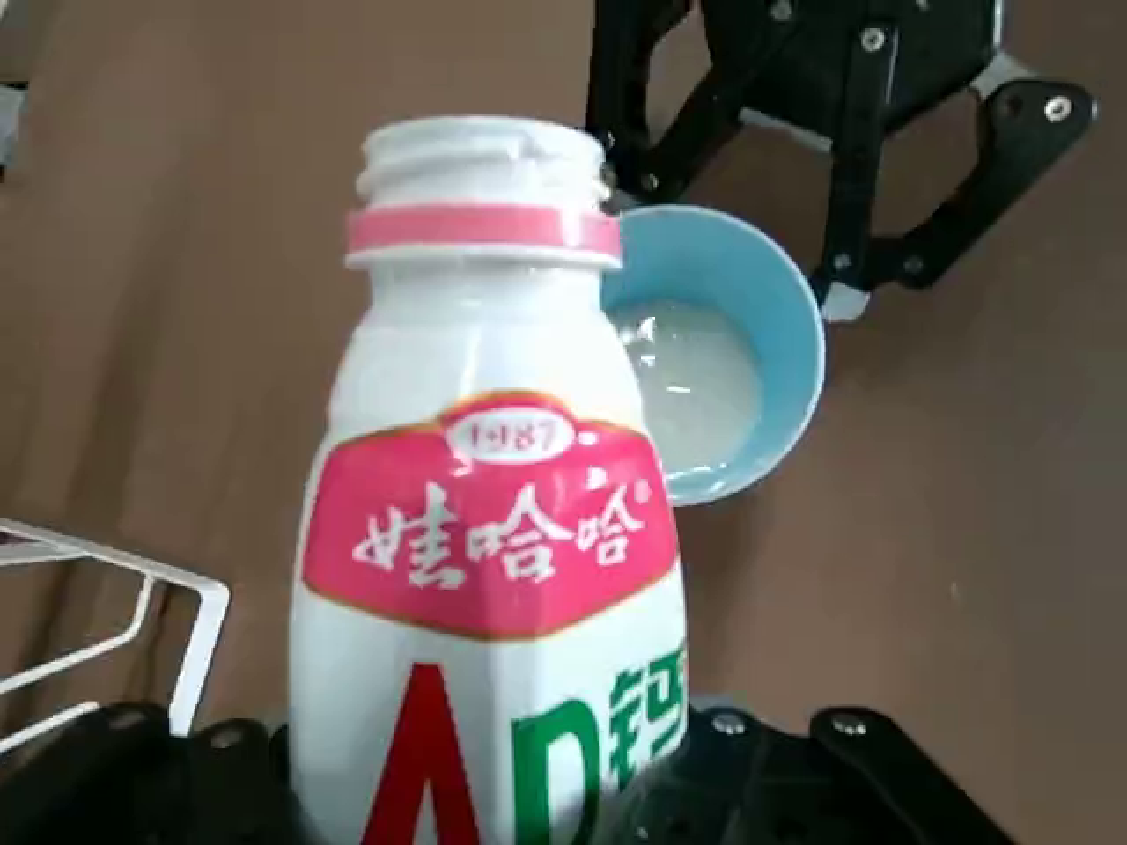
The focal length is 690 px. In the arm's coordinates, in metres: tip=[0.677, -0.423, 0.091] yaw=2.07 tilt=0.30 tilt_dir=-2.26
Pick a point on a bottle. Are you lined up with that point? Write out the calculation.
Bottle: at (492, 581)
Spot straight below the gripper: (578, 611)
Error right in the picture ≈ 0.010 m, ignoring height (the point only appears left of the landing spot because of the viewpoint)
Error up in the picture ≈ 0.021 m
Picture right, in the arm's axes = (cos(yaw), sin(yaw)) = (cos(2.07), sin(2.07)) = (-0.479, 0.878)
Picture up, in the arm's axes = (-sin(yaw), cos(yaw)) = (-0.878, -0.479)
Move = error right × picture right + error up × picture up = 0.010 × (-0.479, 0.878) + 0.021 × (-0.878, -0.479) = (-0.023, -0.001) m
Goal = tip + move = (0.677, -0.423) + (-0.023, -0.001) = (0.654, -0.424) m
Distance to move = √((-0.023)² + (-0.001)²) = 0.023 m
Lined up (within 0.02 m)? 0.023 ≥ 0.02, so no
